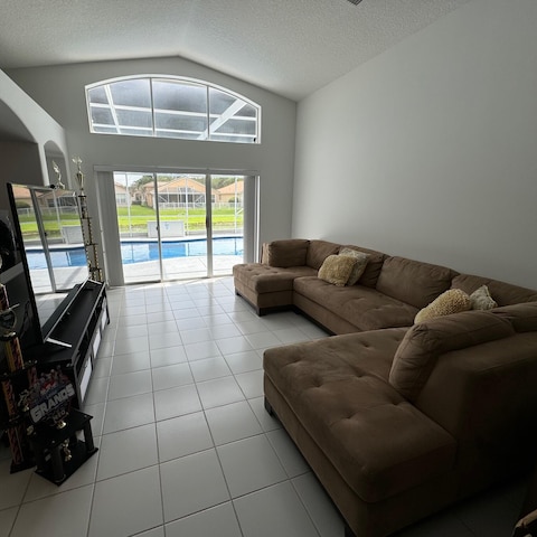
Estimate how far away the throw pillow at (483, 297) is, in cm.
207.8
